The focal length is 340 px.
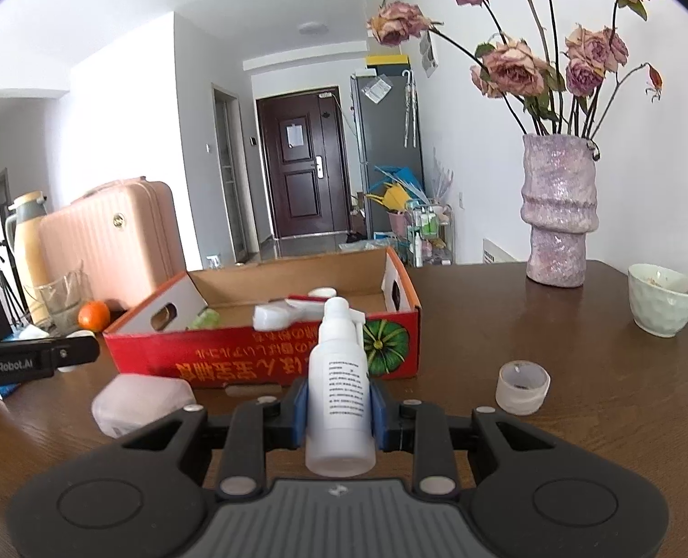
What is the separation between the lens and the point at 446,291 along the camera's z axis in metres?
0.497

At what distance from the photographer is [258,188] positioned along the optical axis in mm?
4383

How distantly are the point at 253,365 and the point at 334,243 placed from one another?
404.9 cm

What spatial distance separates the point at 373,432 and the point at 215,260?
10.344ft

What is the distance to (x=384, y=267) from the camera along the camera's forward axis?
502mm

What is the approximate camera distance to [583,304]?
15.99 inches

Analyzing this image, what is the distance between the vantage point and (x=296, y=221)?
4873 mm

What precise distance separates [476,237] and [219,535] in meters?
1.711

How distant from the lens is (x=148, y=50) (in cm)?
213.6

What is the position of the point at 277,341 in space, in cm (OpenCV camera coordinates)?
(-5.8, 5.5, 29.0)

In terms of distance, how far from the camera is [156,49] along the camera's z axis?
2.138 m

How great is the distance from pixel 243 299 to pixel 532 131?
95.6 centimetres

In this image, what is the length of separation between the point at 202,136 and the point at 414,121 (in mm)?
1969

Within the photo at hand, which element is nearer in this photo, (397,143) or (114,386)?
(114,386)

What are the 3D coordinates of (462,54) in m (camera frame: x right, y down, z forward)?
(0.566, -1.090, 1.294)

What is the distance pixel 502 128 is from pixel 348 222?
3.772 metres

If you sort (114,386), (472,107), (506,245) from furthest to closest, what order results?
(472,107) > (506,245) > (114,386)

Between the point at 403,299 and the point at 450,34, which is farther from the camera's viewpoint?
the point at 450,34

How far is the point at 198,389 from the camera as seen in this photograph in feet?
1.028

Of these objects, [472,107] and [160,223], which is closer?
[160,223]

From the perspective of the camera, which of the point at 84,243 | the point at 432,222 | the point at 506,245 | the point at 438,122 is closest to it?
the point at 84,243

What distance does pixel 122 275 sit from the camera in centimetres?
51.8

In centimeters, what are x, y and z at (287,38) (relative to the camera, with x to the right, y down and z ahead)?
(-66.9, -297.0, 334.2)
